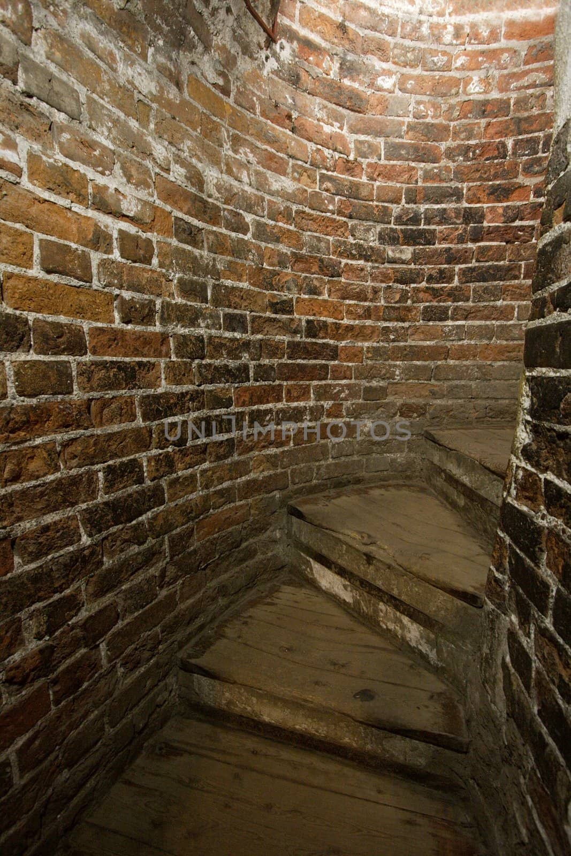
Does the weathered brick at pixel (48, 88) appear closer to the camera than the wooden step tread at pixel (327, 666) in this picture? yep
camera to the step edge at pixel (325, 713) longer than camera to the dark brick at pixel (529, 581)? yep
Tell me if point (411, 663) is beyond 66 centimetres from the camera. yep
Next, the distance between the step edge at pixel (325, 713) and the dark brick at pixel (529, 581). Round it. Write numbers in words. seventy-five centimetres
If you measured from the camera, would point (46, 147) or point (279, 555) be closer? point (46, 147)
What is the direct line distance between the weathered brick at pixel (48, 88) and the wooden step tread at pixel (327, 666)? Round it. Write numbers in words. one hundred eighty-two centimetres
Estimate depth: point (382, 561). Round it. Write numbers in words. one hundred sixty-one centimetres
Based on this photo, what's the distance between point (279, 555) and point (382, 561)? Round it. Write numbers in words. sixty-one centimetres
